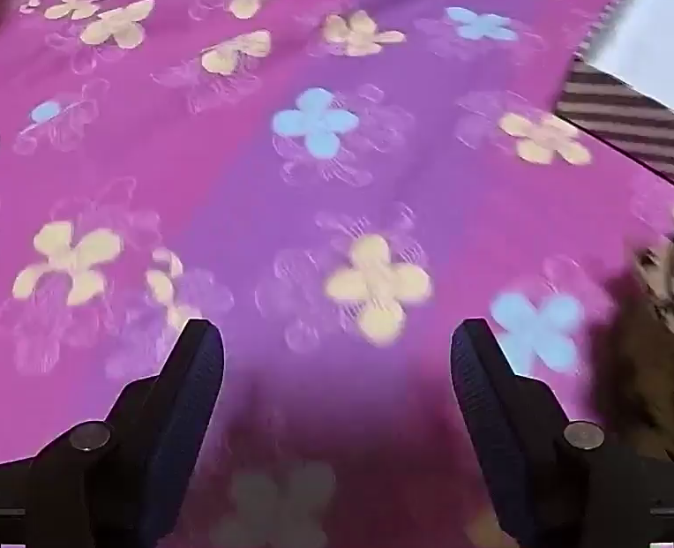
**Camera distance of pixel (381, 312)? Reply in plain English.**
Roughly 196 mm from the viewpoint.

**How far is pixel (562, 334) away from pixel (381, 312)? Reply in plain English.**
They're about 69 mm apart.

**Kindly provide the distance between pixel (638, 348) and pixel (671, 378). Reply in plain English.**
About 15 mm apart.

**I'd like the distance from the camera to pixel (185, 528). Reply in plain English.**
Roughly 158 mm.

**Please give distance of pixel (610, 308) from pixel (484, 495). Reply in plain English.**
The distance is about 88 mm.

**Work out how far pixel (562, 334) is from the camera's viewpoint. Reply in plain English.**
That's 191 mm.

